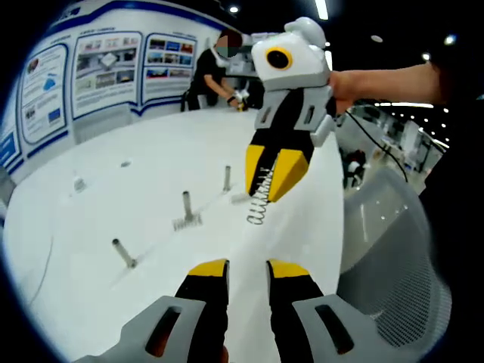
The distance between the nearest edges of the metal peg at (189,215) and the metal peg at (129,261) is 117 mm.
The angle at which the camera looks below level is 33 degrees.
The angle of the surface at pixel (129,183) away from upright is 90 degrees.
